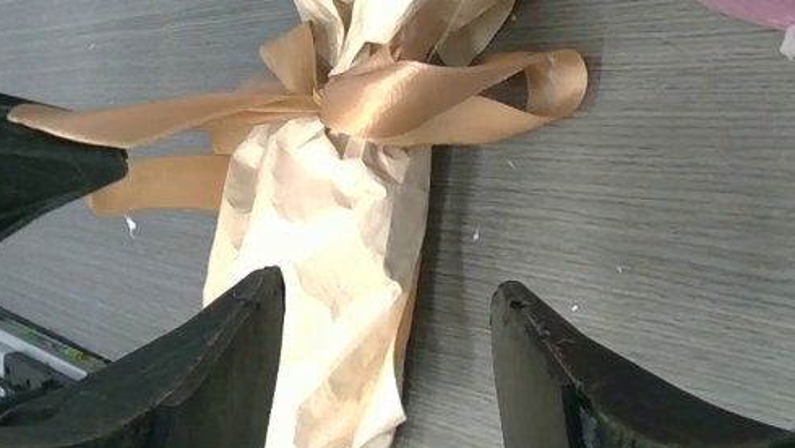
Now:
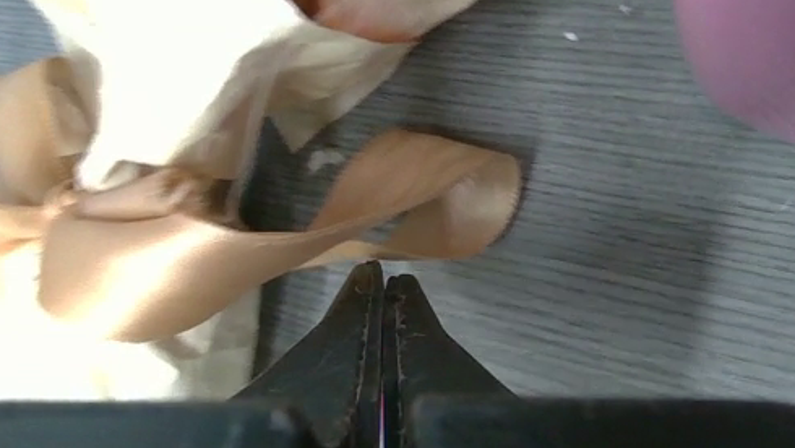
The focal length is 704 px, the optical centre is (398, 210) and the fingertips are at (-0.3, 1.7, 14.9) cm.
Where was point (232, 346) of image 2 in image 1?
[416, 187]
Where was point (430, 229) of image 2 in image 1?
[540, 101]
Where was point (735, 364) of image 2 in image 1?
[744, 151]
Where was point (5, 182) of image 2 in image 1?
[288, 91]
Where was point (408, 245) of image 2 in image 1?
[529, 110]
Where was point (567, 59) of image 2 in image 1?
out of view
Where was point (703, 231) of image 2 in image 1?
[715, 74]
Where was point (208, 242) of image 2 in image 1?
[418, 70]
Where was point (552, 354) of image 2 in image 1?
[631, 170]
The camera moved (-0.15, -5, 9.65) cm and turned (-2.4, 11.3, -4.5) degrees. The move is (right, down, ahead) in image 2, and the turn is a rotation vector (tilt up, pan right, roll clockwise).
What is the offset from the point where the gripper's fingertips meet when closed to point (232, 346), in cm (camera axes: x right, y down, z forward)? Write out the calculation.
In image 1: (416, 187)
Lens distortion: small
With the camera's turn undone = (416, 187) rotated by (2.4, -11.3, 4.5) degrees = (279, 153)
Disparity in y = 153 - 346 = -193 px
Pixels from centre = 153 - 210 = -57 px
Depth = (focal length * move down - pixels from centre * move ahead) / disparity = (704 * (-5) - (-57) * 9.65) / (-193) = (-3520 - (-550.05)) / (-193) = -2969.95 / (-193) = 15.4 cm
Right of the camera = (x - centre x) * depth / focal length = (232 - 398) * 15.4 / 704 = -3.6 cm
Down from the camera = (y - centre y) * depth / focal length = (346 - 210) * 15.4 / 704 = 3.0 cm
Offset = (right, down, depth) - fingertips = (-3.6, 3.0, 15.4) - (-0.3, 1.7, 14.9) = (-3.3, 1.3, 0.5) cm
Is that point where the fingertips would close? maybe
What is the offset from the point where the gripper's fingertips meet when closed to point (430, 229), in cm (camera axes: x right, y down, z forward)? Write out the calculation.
In image 1: (540, 101)
Lens distortion: small
With the camera's turn undone = (540, 101) rotated by (2.4, -11.3, 4.5) degrees = (409, 79)
Disparity in y = 79 - 229 = -150 px
Pixels from centre = 79 - 210 = -131 px
Depth = (focal length * move down - pixels from centre * move ahead) / disparity = (704 * (-5) - (-131) * 9.65) / (-150) = (-3520 - (-1264.15)) / (-150) = -2255.85 / (-150) = 15.0 cm
Right of the camera = (x - centre x) * depth / focal length = (430 - 398) * 15.0 / 704 = 0.7 cm
Down from the camera = (y - centre y) * depth / focal length = (229 - 210) * 15.0 / 704 = 0.4 cm
Offset = (right, down, depth) - fingertips = (0.7, 0.4, 15.0) - (-0.3, 1.7, 14.9) = (1.0, -1.3, 0.1) cm
Is that point where the fingertips would close? maybe
